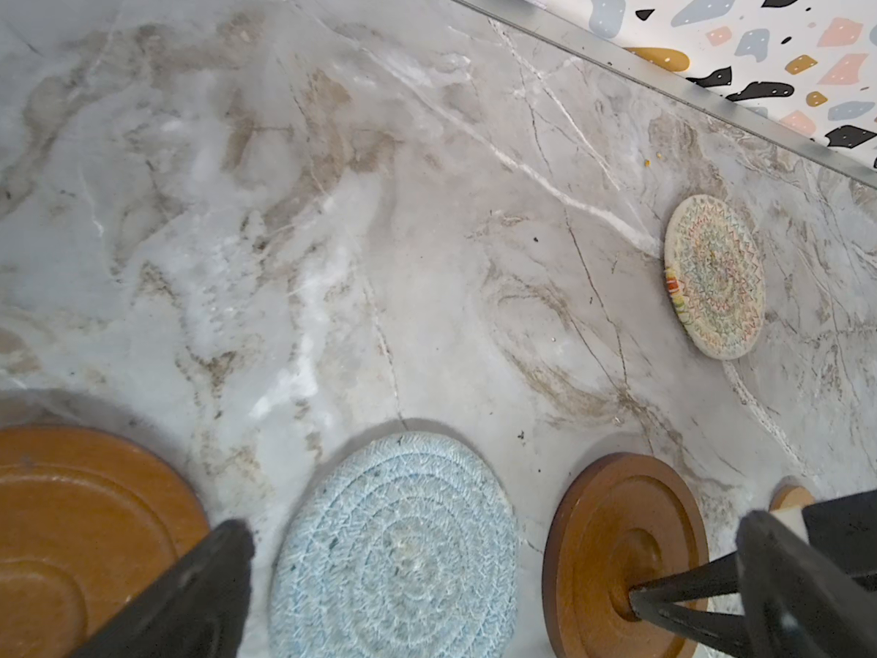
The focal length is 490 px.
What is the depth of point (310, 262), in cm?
20.6
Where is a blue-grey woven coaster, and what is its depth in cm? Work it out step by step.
Location: (394, 566)
Opposite edges: (278, 557), (516, 557)
Size in pixels = 516 − 278 = 238 px
Physical size ≈ 10.1 cm
Distance from the camera = focal length × physical size / size in pixels = 490 × 10.1 / 238 = 20.8 cm
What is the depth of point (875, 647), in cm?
6.1
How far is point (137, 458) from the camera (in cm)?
15.7
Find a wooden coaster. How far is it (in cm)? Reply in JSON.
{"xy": [629, 526], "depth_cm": 25.7}
